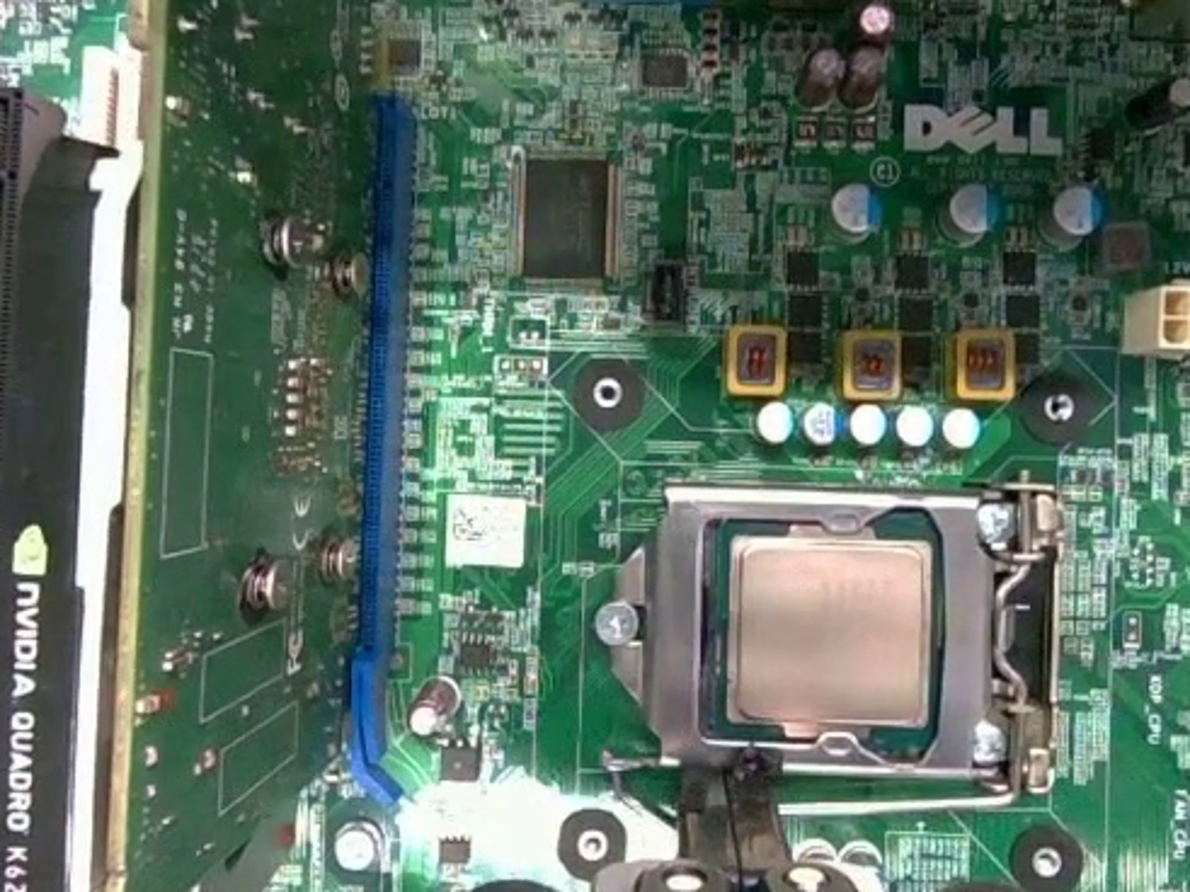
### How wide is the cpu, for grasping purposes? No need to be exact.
~32 millimetres

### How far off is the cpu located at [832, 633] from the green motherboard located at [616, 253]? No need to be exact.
~72 millimetres

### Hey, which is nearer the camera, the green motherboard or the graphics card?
the graphics card

